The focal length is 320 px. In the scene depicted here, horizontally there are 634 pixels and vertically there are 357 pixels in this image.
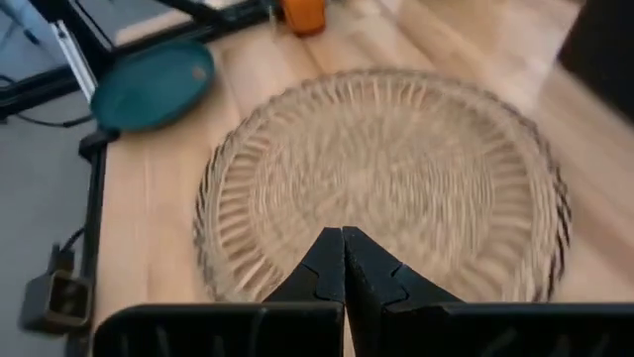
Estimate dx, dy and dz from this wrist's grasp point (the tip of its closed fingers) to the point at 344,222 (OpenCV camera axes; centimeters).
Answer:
(1.8, 2.3, 20.8)

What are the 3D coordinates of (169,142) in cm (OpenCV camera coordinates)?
(-20.0, -5.3, 44.0)

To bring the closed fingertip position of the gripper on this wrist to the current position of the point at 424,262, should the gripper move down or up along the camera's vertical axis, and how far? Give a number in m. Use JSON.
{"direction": "down", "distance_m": 0.053}

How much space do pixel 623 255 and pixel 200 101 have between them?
513mm

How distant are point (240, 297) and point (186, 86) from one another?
1.158 feet

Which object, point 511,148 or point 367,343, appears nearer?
point 367,343

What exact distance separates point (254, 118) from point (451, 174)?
0.838 feet

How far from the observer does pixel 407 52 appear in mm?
462

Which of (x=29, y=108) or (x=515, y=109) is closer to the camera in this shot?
(x=515, y=109)

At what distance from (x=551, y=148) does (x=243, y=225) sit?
0.33 m

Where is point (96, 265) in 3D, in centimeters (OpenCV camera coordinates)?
(-23.9, 9.2, 34.8)

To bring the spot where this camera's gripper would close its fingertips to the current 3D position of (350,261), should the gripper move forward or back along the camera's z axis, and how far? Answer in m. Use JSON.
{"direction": "back", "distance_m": 0.026}

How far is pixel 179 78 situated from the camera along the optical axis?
51.2cm

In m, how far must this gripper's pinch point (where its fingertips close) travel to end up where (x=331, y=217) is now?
0.21

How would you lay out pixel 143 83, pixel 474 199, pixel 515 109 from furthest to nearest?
pixel 143 83, pixel 515 109, pixel 474 199

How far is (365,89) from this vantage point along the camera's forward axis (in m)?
0.42

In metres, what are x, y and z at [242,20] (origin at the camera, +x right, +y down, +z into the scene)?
(-0.130, -0.287, 0.571)

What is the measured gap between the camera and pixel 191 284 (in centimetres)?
31.3

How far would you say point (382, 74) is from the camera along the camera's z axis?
43.6 centimetres

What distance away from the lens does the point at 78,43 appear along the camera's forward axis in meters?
0.50

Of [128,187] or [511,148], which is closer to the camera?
[511,148]

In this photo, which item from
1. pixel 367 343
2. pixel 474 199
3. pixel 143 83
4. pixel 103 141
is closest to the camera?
pixel 367 343

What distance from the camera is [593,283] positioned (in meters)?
0.26

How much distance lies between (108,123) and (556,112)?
0.58 meters

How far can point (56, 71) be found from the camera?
577 mm

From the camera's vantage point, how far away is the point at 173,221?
14.27 inches

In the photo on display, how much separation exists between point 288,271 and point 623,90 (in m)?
0.39
